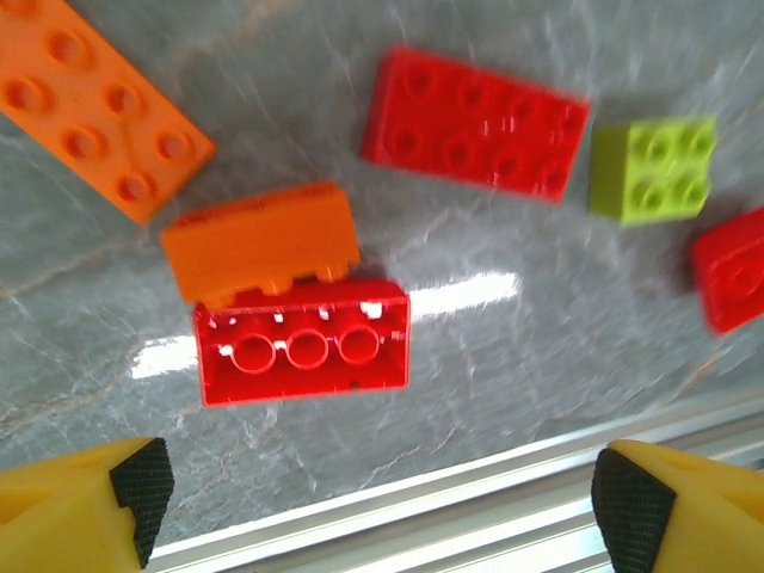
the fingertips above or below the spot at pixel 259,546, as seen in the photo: above
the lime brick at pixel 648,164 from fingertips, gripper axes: 0.085 meters to the right, then 0.042 meters up, then 0.085 meters forward
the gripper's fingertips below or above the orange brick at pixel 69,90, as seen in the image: below
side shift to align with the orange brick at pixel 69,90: 0.080 meters to the left
